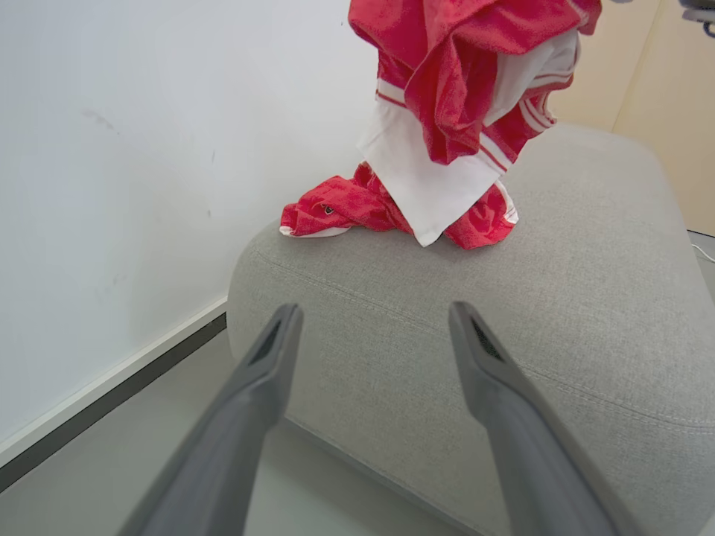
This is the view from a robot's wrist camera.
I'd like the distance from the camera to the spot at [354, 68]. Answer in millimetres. roughly 883 mm
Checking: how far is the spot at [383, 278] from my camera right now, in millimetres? roughly 378 mm
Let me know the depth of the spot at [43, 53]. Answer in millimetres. roughly 396 mm
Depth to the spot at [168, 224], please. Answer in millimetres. roughly 599 mm
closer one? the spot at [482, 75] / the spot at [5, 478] the spot at [482, 75]
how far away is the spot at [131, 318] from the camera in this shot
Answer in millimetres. roughly 592 mm
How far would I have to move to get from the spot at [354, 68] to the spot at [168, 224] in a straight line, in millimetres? roughly 580 mm
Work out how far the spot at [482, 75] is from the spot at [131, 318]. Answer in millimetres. roughly 610 mm
